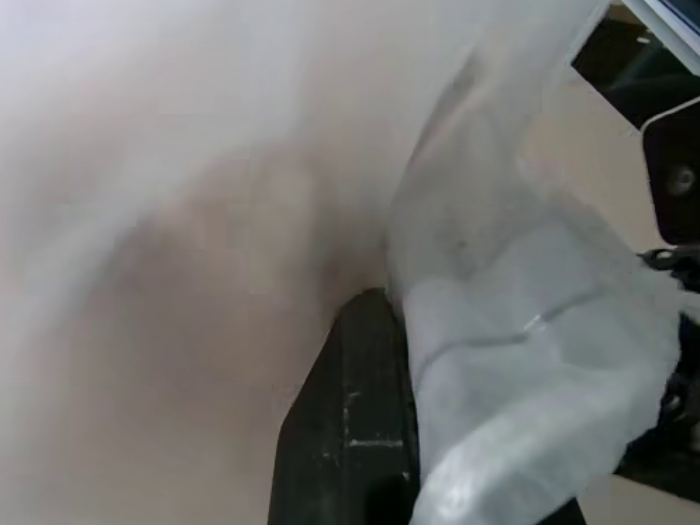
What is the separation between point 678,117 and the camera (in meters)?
0.158

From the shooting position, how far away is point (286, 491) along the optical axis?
0.058 m

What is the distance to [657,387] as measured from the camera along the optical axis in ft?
0.225

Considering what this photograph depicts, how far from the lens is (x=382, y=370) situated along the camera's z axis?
6.6cm

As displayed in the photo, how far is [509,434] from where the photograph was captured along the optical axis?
0.060 meters

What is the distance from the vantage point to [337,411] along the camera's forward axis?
6.2cm

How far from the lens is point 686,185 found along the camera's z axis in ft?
0.512

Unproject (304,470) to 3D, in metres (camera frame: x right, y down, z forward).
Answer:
(-0.005, 0.022, 0.059)

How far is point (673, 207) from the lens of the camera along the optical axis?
0.159 m

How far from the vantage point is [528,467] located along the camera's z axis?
6.0 cm
